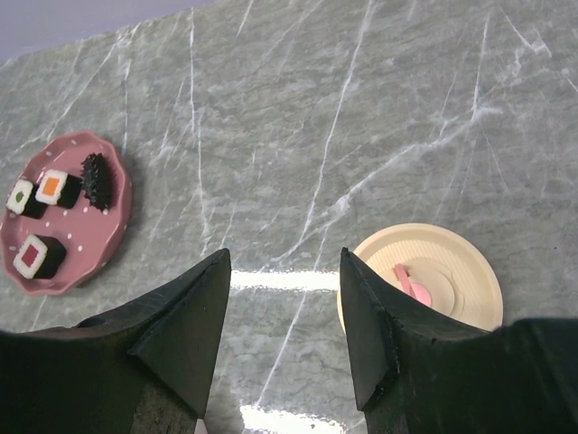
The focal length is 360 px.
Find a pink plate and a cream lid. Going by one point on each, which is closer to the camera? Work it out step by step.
Pink plate: at (99, 235), depth ≈ 39.3 cm
Cream lid: at (452, 271), depth ≈ 26.0 cm
Depths: 26.0 < 39.3
Closer: cream lid
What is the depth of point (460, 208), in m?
0.281
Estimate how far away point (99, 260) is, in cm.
36.7
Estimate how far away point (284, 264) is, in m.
0.321
